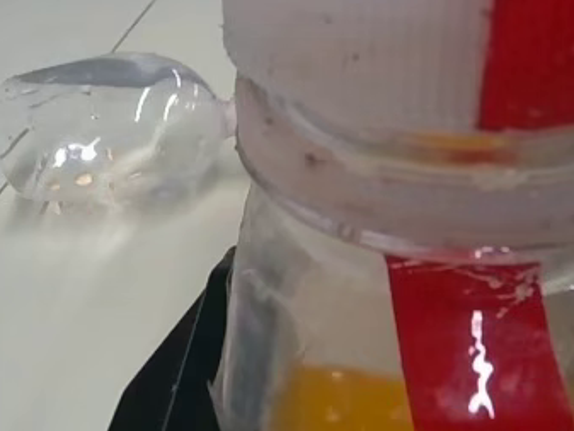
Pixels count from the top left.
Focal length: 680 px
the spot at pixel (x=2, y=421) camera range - 247 mm
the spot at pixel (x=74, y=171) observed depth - 326 mm
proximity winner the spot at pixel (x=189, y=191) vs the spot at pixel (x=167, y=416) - the spot at pixel (x=167, y=416)
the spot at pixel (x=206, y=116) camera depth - 318 mm
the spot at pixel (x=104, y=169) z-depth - 323 mm
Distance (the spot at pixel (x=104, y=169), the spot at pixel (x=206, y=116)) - 53 mm
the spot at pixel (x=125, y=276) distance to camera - 298 mm
